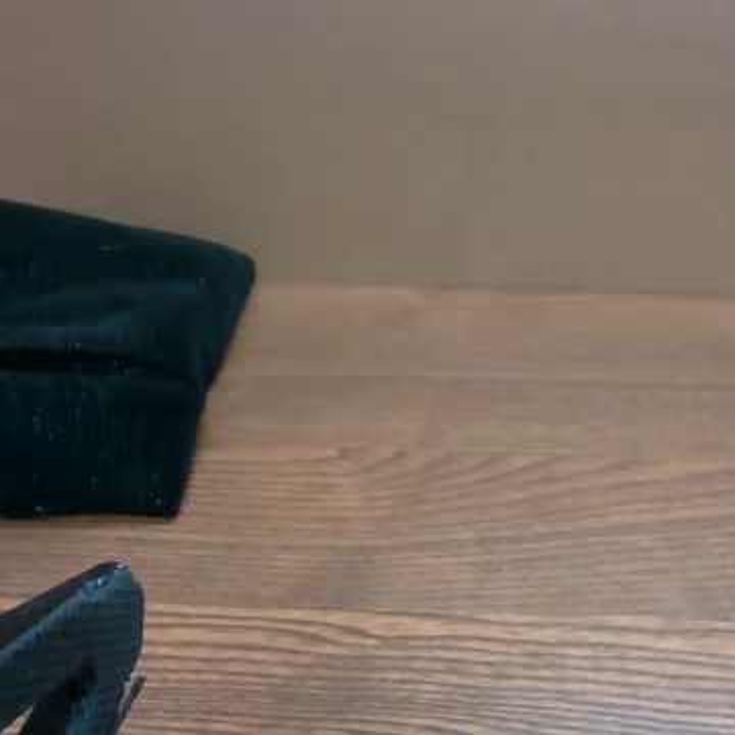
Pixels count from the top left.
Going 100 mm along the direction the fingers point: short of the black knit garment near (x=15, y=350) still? yes
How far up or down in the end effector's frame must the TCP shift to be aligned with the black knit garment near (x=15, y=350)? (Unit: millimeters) down: 71
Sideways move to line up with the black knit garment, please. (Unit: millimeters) left: 235
